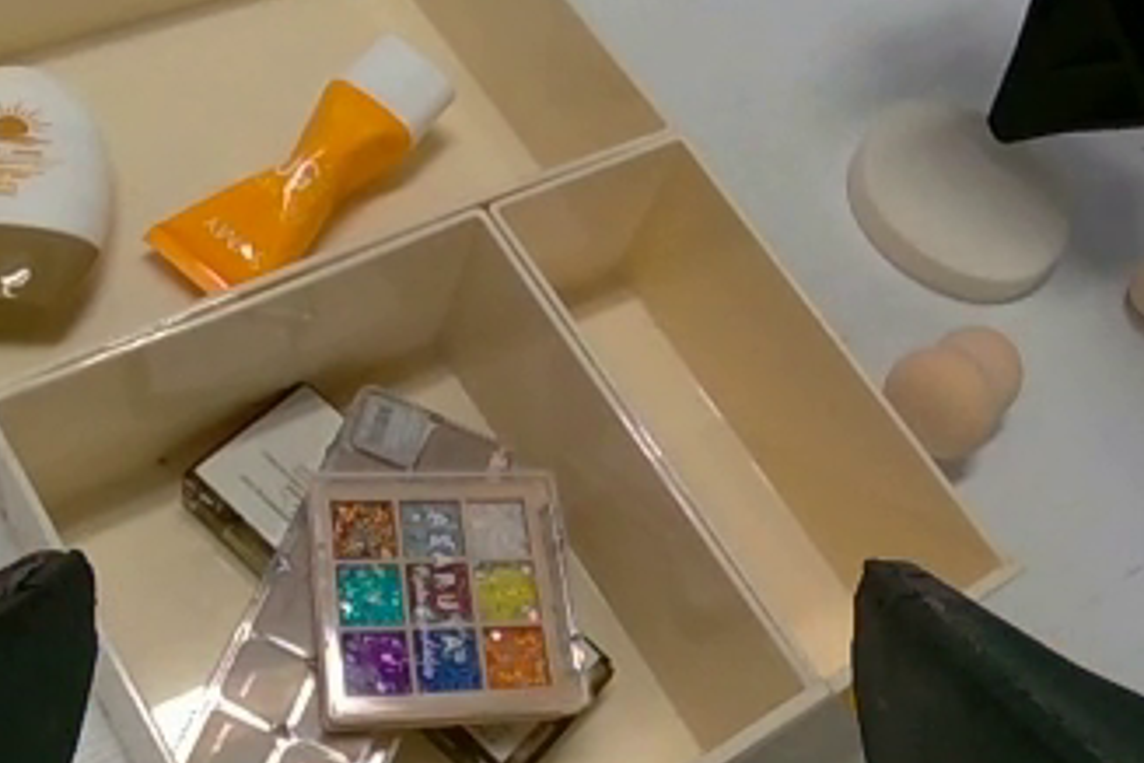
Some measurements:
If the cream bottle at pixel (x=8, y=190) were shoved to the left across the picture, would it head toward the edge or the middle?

the edge

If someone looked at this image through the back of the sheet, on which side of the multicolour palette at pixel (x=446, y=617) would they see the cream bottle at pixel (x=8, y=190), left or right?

right

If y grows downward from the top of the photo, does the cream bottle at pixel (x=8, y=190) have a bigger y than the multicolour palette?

no

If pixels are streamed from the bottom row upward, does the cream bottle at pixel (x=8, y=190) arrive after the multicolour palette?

yes

